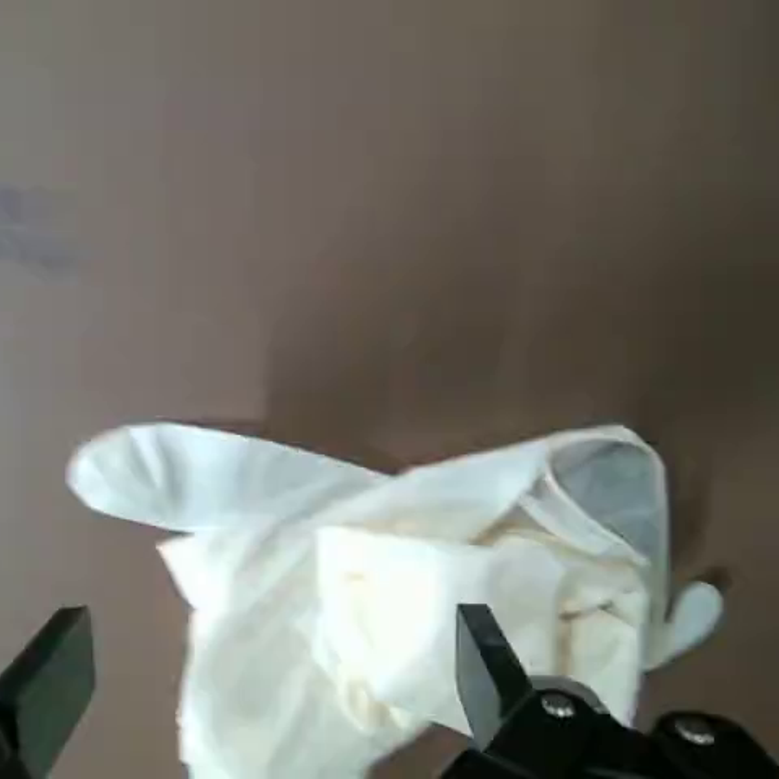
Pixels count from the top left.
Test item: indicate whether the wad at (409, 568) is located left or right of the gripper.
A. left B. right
B.
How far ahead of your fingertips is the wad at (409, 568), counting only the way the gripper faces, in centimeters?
1.5 centimeters.
